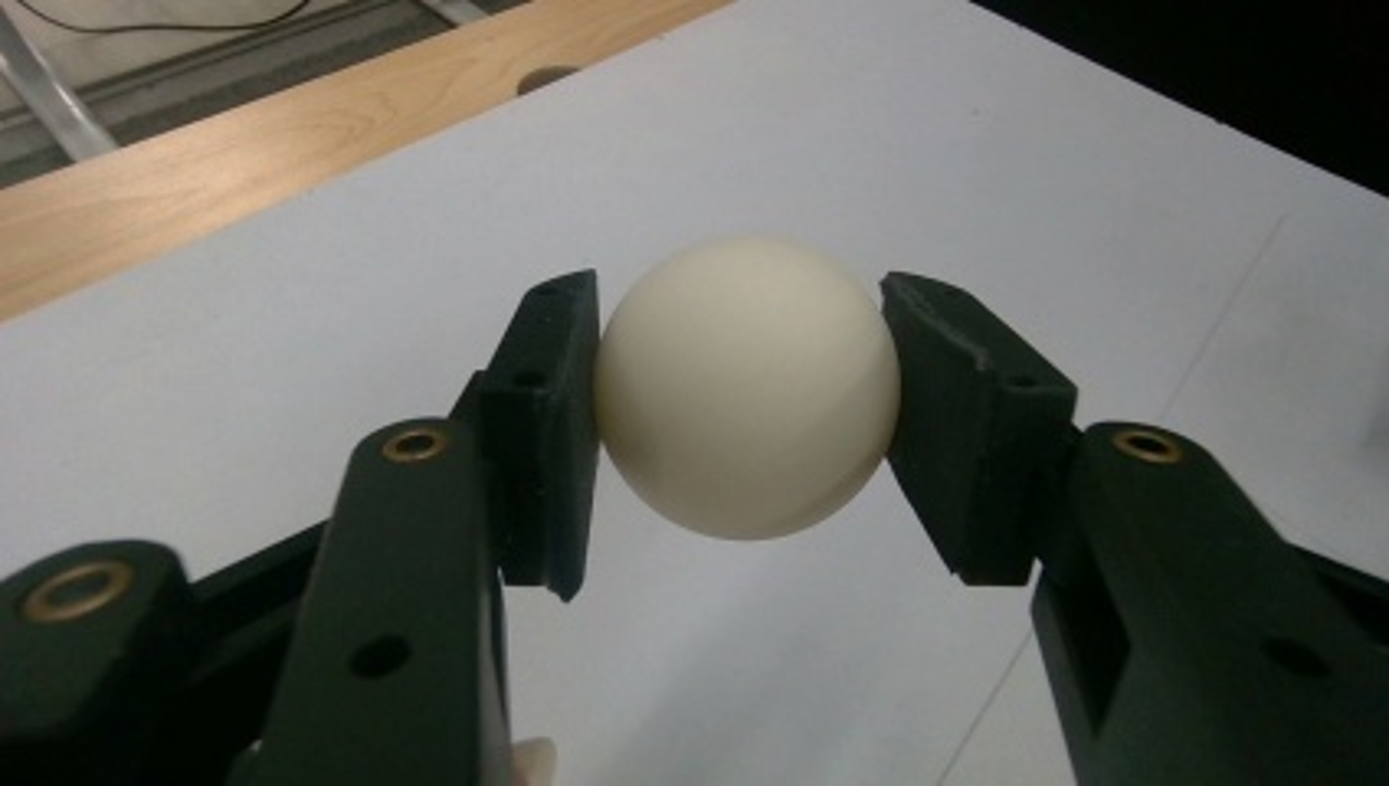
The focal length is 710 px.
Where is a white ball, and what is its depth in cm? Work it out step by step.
Location: (745, 384)
Opposite edges: (597, 389), (899, 389)
Span in the image = 899 − 597 = 302 px
Actual span ≈ 4.4 cm
Depth = focal length × actual span / span in the image = 710 × 4.4 / 302 = 10.3 cm
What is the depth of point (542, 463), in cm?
8.2
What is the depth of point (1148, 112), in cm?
39.5
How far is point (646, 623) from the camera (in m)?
0.196
